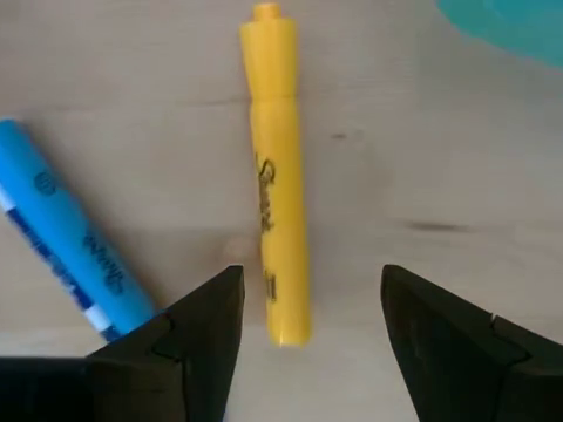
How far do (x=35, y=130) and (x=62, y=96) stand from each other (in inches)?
0.69

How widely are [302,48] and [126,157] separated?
0.078 m

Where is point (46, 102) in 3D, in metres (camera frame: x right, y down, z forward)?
(-0.088, -0.041, 0.138)

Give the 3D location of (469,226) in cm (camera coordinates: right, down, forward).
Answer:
(7.8, 0.7, 16.0)

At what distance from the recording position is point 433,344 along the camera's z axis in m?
0.073

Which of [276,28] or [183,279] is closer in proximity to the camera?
[276,28]

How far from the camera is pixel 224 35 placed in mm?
135

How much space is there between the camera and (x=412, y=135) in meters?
0.148

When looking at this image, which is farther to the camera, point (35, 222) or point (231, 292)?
point (35, 222)

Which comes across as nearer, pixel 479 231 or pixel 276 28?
pixel 276 28

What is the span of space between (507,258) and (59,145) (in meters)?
0.189

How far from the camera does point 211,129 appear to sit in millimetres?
144

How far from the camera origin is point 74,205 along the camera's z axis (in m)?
0.142

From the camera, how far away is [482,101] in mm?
145

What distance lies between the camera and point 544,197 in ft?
0.516

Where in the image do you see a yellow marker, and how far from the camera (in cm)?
[275,176], 14.0 cm

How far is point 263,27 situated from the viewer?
4.96 inches

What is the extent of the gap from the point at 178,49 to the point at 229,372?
11.0 centimetres
